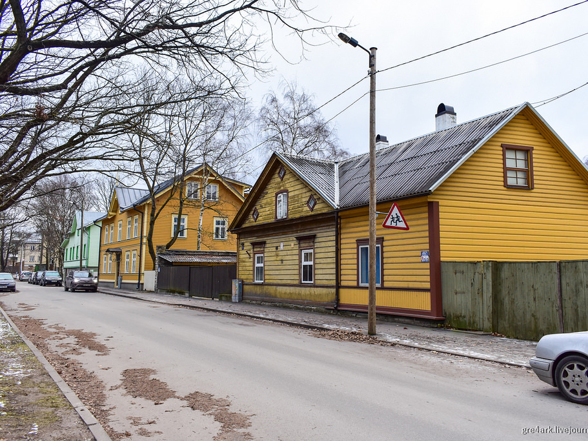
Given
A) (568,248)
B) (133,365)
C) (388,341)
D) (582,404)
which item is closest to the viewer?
(582,404)

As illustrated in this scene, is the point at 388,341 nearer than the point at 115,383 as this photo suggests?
No

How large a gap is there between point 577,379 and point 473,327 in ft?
24.1

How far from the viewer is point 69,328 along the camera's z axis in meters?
14.6

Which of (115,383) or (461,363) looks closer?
(115,383)

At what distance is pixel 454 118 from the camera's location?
20.4 metres

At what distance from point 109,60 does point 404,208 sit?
1146cm

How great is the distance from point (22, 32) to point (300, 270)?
16673mm

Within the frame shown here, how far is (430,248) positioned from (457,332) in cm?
261

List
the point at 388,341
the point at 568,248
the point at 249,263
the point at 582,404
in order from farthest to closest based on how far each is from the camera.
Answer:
the point at 249,263
the point at 568,248
the point at 388,341
the point at 582,404

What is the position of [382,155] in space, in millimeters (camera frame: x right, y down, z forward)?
(3811, -2811, 21107)

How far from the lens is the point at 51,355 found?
1014 centimetres

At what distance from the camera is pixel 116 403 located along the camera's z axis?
22.0ft

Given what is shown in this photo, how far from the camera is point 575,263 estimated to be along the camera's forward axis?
11875mm

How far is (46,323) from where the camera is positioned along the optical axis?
52.4ft

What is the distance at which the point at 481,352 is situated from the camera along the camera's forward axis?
36.0 feet

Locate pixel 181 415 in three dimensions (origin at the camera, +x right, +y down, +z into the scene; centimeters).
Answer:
(-140, 244, 609)

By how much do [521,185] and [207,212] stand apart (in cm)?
3098

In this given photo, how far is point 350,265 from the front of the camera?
18.7 metres

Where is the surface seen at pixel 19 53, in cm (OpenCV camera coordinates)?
(-344, -210, 609)

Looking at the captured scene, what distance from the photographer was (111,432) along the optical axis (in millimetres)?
5477

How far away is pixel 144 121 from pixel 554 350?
6858mm
